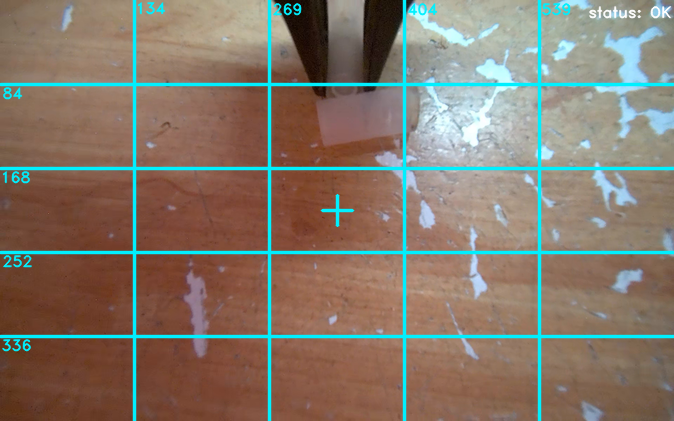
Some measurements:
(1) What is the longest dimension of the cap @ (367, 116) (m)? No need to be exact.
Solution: 0.04 m
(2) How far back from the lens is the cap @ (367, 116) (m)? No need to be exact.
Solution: 0.09 m
